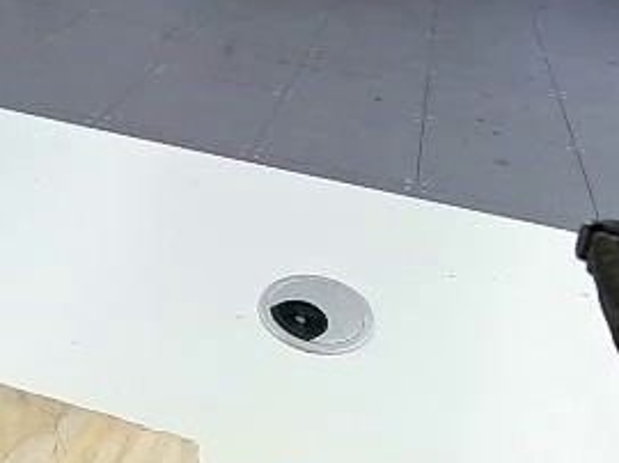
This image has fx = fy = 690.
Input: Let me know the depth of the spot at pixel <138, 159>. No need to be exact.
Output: approx. 45 cm
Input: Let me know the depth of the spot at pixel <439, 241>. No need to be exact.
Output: approx. 42 cm
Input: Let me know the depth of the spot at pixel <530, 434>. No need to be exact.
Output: approx. 31 cm
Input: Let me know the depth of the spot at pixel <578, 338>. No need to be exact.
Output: approx. 37 cm
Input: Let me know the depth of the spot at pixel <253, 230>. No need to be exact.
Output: approx. 40 cm
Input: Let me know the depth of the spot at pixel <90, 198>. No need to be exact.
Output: approx. 41 cm
